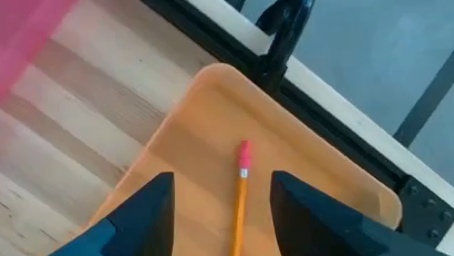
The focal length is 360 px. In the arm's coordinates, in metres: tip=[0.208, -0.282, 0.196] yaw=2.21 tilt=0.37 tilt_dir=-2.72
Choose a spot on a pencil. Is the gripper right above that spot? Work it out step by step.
Pencil: pixel (238, 224)
Spot straight below the gripper: (185, 146)
Gap right in the picture ≈ 0.047 m
Gap up in the picture ≈ -0.067 m
Picture right, in the arm's axes = (cos(yaw), sin(yaw)) = (cos(2.21), sin(2.21)) = (-0.597, 0.803)
Picture up, in the arm's axes = (-sin(yaw), cos(yaw)) = (-0.803, -0.597)
Move = gap right × picture right + gap up × picture up = 0.047 × (-0.597, 0.803) + (-0.067) × (-0.803, -0.597) = (0.026, 0.078) m
Goal = tip + move = (0.208, -0.282) + (0.026, 0.078) = (0.234, -0.204) m
Length of the move = √(0.026² + 0.078²) = 0.082 m
Lined up (within 0.02 m)? 0.082 ≥ 0.02, so no
